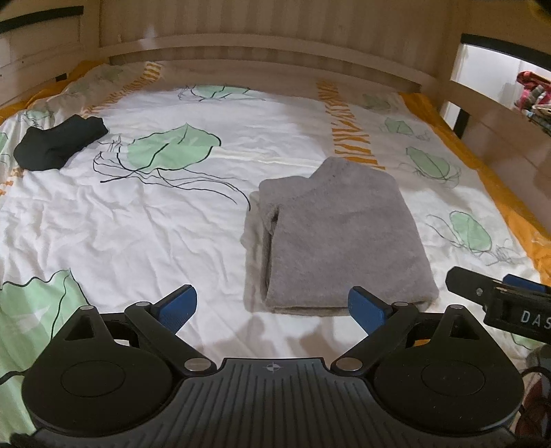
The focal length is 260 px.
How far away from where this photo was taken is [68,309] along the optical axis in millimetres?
217

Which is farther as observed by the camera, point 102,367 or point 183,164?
point 183,164

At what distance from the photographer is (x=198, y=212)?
36.6 cm

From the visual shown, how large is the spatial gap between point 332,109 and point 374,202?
2.004 ft

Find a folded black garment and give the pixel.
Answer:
(59, 145)

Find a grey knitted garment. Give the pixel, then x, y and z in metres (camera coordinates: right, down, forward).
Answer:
(338, 238), at (0.072, 0.009, 0.274)

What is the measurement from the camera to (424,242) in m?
0.37

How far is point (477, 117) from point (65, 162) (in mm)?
1369

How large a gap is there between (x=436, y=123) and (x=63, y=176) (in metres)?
1.25

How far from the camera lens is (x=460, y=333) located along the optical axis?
0.07m

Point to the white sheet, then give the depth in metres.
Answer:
(155, 224), 0.339 metres

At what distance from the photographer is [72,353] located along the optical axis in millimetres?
51

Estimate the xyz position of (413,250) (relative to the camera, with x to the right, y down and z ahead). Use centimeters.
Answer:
(16.6, 2.4, 26.8)

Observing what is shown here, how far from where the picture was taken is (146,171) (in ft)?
1.44

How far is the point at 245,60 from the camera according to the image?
41.30 inches

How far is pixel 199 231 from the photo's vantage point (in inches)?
13.34

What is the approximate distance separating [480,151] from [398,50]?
0.65m

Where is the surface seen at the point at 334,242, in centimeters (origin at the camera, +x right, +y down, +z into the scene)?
(6.6, 1.3, 27.1)

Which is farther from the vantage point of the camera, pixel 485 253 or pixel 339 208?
pixel 485 253

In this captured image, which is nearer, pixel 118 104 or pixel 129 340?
pixel 129 340
